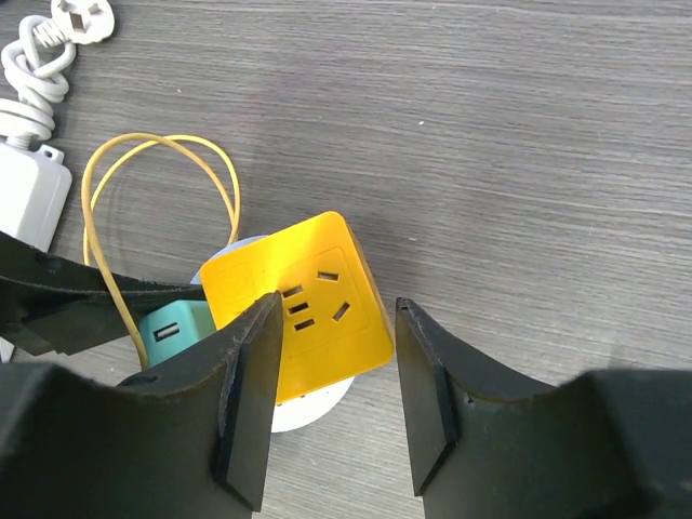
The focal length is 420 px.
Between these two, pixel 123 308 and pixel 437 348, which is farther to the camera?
pixel 123 308

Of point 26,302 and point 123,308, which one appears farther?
point 123,308

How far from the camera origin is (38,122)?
268 mm

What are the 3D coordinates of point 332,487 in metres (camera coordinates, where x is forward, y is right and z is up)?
(0.241, -0.009, -0.131)

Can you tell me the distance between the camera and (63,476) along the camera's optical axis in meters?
0.04

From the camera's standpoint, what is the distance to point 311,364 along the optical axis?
0.500 ft

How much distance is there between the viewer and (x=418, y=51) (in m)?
0.23

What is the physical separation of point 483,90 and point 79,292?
0.692 ft

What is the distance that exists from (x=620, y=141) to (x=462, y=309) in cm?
11.6

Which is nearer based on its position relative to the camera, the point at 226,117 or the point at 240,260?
the point at 240,260

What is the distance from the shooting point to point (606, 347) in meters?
0.21

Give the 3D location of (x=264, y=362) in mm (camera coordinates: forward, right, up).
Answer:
(114, -22, -28)

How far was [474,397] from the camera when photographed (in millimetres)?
62

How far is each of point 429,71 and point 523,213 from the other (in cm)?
9.3

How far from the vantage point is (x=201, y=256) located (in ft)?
0.86

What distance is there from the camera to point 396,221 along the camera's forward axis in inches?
9.26

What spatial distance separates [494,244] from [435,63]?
0.10 metres
